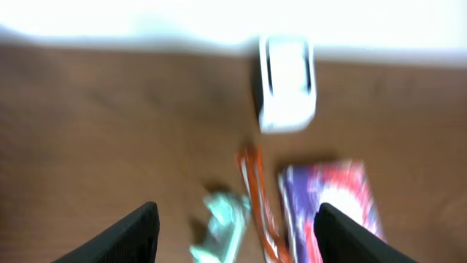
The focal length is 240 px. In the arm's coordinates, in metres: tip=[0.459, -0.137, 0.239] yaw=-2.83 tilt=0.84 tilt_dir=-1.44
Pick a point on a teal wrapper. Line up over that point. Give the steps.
Teal wrapper: pixel (229, 207)
Spot straight below the gripper: (197, 220)
Error right in the image ≈ 0.037 m
Error up in the image ≈ 0.016 m
Image right, in the arm's axes = (cos(yaw), sin(yaw)) = (cos(-2.83), sin(-2.83)) = (-0.952, -0.307)
Image up, in the arm's axes = (-sin(yaw), cos(yaw)) = (0.307, -0.952)
Move = error right * image right + error up * image up = 0.037 * (-0.952, -0.307) + 0.016 * (0.307, -0.952) = (-0.030, -0.027) m
Goal = tip + move = (0.459, -0.137) + (-0.030, -0.027) = (0.429, -0.164) m
Length of the move = sqrt((-0.030)^2 + (-0.027)^2) = 0.040 m
Lined up before moving (within 0.02 m)? 0.040 >= 0.02, so no
